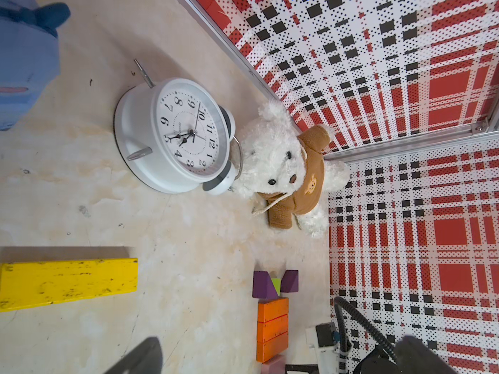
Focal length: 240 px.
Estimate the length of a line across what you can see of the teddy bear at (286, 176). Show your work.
Actual size ≈ 17.2 cm
Opposite edges: (268, 219), (306, 130)
Apparent size = √((306 − 268)² + (219 − 130)²) = 97 px
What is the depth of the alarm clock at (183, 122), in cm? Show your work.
Actual size ≈ 11.6 cm
Opposite edges: (159, 191), (197, 83)
Apparent size = √((197 − 159)² + (191 − 83)²) = 114 px
Distance = focal length × actual size / apparent size = 240 × 11.6 / 114 = 24.4 cm
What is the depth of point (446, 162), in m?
0.696
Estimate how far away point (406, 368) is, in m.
0.088
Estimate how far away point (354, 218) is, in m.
0.796
